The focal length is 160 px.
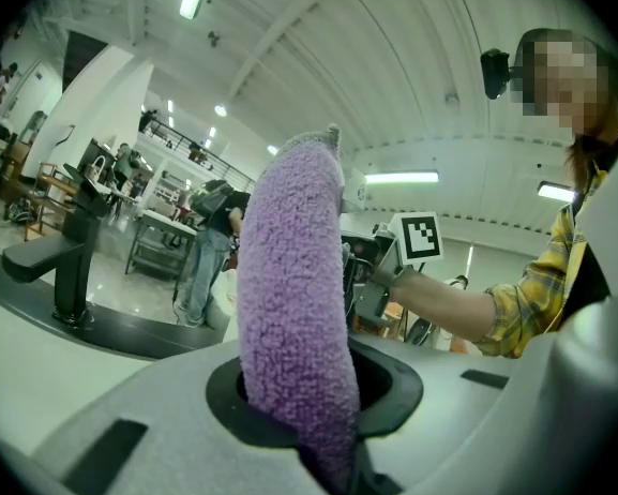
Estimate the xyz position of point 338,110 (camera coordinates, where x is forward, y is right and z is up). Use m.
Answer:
(1.837, 0.422, 1.891)

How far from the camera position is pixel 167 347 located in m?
0.20

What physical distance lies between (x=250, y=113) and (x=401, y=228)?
3.18 meters

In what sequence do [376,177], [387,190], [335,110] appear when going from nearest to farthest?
[335,110] → [376,177] → [387,190]

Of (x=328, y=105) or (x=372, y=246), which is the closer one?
(x=372, y=246)

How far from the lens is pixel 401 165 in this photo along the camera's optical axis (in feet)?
7.70

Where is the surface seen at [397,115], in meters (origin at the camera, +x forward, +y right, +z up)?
(1.529, 1.105, 1.635)

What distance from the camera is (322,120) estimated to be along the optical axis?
211.2 centimetres

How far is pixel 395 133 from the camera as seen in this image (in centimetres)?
180.7

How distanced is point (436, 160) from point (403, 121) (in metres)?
0.80

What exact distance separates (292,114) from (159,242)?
9.149 ft

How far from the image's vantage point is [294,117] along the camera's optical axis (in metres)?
2.21

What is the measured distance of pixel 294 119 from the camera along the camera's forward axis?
2266 millimetres

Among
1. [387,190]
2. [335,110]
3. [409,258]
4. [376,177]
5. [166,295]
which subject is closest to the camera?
[409,258]

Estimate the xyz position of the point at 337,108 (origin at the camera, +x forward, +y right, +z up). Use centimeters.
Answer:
(180.4, 40.3, 189.9)

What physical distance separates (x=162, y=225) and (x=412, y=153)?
3.53 metres

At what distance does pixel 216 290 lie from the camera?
147.8 cm

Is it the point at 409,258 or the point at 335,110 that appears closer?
the point at 409,258

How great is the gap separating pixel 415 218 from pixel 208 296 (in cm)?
172.5

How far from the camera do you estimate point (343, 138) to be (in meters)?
2.33

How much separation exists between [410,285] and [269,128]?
326.2 cm

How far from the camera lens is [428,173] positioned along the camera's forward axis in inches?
70.09

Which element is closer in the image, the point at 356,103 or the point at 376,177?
the point at 356,103
